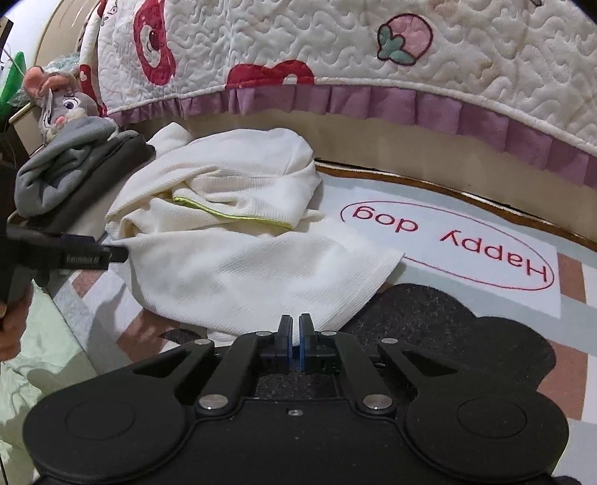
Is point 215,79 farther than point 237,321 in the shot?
Yes

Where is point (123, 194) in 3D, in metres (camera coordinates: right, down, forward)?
(-0.200, -0.074, 0.275)

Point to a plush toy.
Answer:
(60,105)

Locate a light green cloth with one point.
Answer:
[45, 354]

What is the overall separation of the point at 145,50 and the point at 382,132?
56.9cm

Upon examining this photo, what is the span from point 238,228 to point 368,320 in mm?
151

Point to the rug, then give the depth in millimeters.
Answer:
(466,246), 272 millimeters

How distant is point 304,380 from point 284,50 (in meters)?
0.41

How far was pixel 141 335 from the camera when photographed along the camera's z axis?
10.86 inches

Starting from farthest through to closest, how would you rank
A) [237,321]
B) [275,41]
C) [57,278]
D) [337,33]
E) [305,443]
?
[57,278] > [275,41] > [337,33] > [237,321] > [305,443]

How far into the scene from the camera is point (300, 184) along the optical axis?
0.32 metres

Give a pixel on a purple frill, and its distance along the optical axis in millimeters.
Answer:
[410,105], 283 millimeters

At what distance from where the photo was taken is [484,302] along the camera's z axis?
0.22 m

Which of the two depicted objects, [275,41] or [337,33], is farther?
[275,41]

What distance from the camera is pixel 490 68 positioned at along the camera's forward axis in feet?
0.63

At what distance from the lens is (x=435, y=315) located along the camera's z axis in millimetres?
230

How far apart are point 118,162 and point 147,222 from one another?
0.26m

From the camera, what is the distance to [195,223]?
26.6 cm

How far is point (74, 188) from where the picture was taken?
0.36 metres

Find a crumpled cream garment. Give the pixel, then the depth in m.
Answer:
(239, 261), 0.239 m

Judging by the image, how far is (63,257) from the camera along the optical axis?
16.8 centimetres

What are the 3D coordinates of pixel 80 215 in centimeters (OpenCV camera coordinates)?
(-37.6, -7.6, 37.9)
